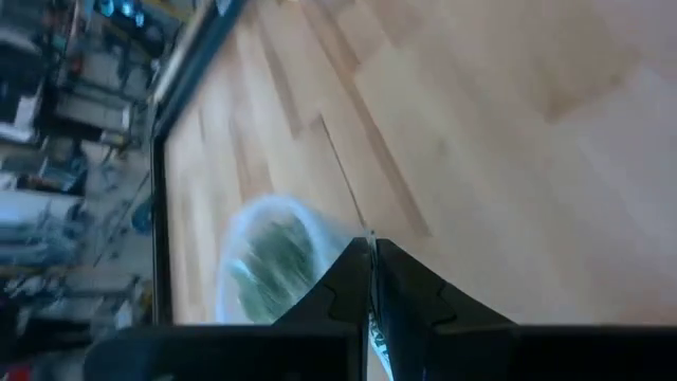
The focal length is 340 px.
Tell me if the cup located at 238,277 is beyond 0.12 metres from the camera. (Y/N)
Y
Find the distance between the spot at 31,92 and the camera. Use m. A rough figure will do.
approx. 3.20 metres
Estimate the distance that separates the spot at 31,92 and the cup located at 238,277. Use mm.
approx. 4272 millimetres
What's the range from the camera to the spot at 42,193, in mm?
approx. 3653 millimetres
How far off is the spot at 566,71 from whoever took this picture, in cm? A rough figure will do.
approx. 17 centimetres
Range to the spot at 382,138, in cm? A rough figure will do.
approx. 25 centimetres
